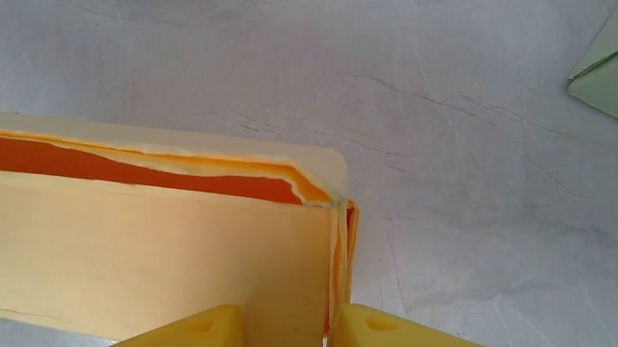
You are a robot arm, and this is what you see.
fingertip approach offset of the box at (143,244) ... 10 mm
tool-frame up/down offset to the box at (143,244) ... 16 mm up
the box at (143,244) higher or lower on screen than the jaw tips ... higher
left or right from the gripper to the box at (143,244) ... left
